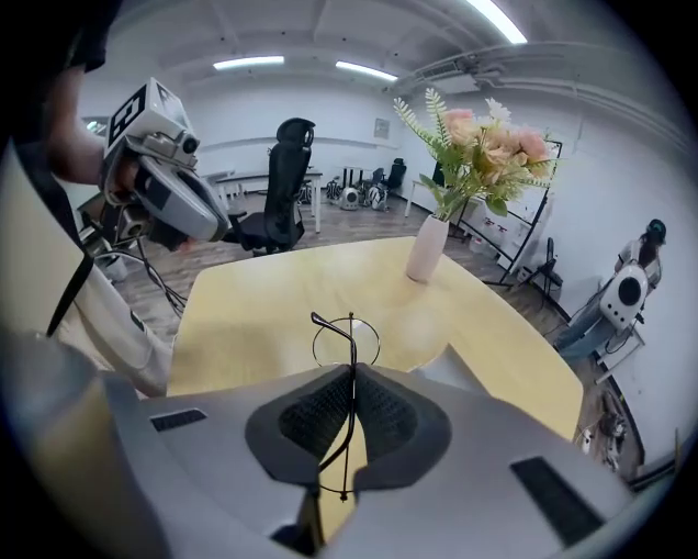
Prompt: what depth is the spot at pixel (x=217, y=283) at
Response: 0.276 m.

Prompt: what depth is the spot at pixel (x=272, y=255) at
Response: 0.367 m.

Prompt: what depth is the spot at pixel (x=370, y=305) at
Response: 0.267 m.

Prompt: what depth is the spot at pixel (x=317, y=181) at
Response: 1.790 m.

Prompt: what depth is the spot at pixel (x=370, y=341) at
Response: 0.215 m.

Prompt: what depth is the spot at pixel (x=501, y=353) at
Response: 0.198 m.

